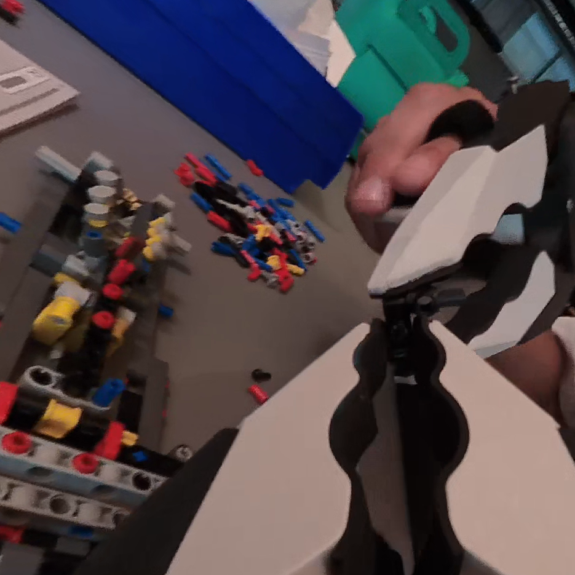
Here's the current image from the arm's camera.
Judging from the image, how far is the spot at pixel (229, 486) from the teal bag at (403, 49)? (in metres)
1.341 metres
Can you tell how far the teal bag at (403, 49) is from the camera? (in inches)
49.5 inches
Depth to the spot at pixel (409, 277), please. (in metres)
0.139 metres
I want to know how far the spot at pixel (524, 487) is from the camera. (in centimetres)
7.1 centimetres
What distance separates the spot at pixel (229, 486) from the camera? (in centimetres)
8.3 centimetres
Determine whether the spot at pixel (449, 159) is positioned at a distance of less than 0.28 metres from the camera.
yes
